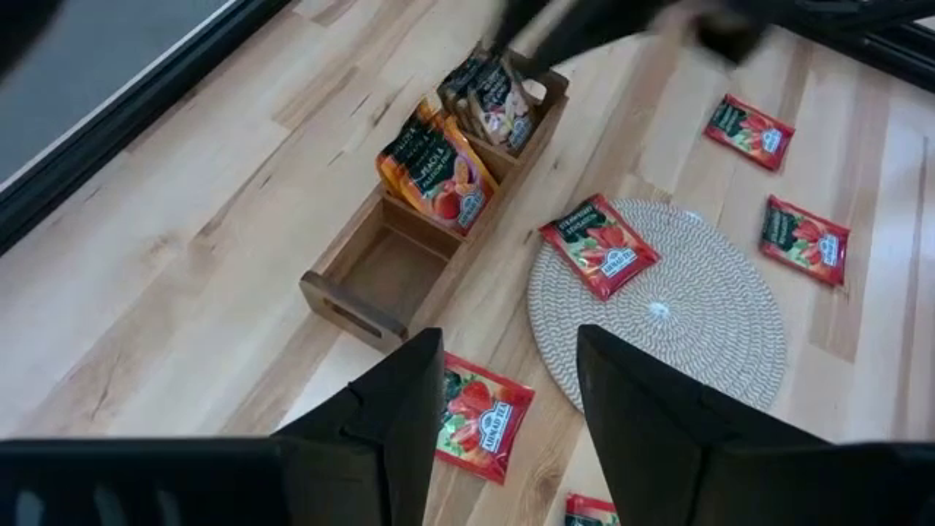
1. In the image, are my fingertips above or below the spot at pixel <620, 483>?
above
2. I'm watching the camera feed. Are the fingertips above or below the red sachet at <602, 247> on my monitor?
below
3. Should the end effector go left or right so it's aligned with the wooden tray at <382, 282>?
left
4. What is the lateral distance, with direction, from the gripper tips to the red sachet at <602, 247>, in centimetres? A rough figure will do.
9 right
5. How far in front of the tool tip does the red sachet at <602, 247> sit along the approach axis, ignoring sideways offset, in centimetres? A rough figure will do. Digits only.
25
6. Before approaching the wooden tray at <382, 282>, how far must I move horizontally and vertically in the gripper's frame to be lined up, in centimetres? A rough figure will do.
7 left / 7 down
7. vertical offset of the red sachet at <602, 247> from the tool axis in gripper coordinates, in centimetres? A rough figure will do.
5 down
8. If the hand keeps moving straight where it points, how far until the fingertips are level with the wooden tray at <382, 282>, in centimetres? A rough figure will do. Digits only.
22
